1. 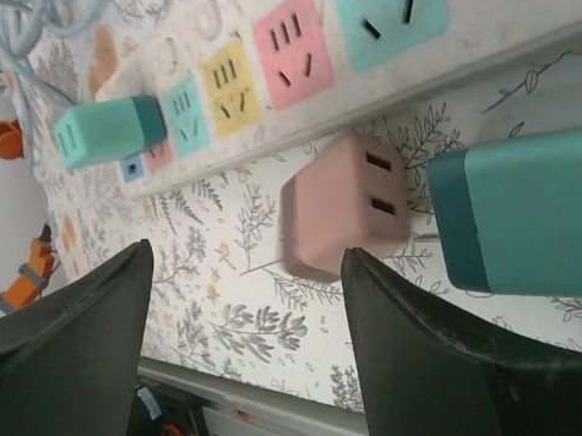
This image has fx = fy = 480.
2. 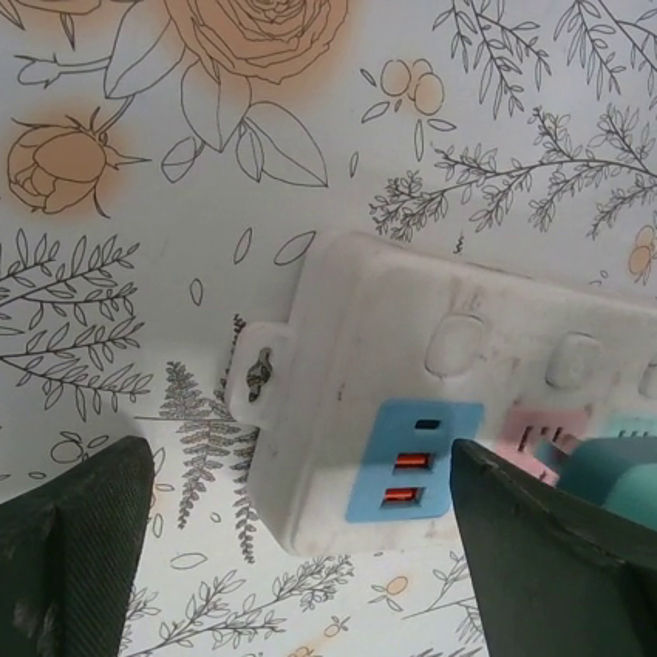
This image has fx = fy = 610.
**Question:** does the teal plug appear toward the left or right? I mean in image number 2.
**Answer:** right

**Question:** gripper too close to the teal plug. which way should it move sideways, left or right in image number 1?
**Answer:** left

